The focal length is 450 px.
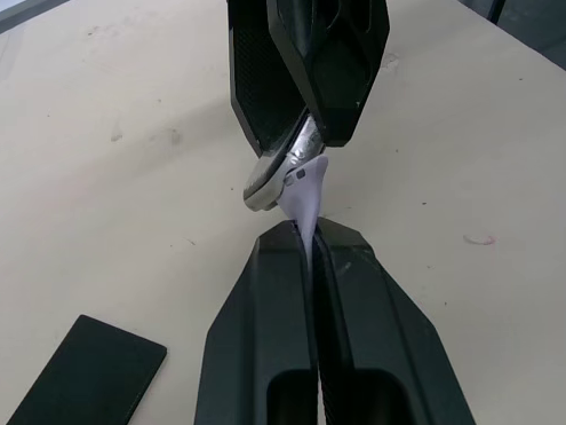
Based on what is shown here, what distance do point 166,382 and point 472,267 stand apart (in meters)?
0.13

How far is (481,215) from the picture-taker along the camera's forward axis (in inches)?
7.57

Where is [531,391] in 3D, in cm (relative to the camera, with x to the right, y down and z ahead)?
(7.9, 5.7, 14.7)

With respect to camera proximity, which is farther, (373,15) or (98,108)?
(98,108)

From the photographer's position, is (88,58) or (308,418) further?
(88,58)

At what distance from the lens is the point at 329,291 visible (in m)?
0.07

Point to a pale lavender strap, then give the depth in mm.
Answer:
(305,202), 89 mm

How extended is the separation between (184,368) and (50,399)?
0.204ft

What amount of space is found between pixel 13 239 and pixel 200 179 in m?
0.14

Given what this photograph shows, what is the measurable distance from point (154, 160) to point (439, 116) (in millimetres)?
177

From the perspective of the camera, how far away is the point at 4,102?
0.45 meters

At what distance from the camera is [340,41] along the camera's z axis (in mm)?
99

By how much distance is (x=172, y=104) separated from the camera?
0.33 metres

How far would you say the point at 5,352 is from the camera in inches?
8.99

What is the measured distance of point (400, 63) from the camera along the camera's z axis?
0.28 metres

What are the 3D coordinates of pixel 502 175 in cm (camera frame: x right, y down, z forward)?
(9.8, -1.6, 20.2)

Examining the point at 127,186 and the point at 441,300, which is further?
the point at 127,186

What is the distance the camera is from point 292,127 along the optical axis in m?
0.12
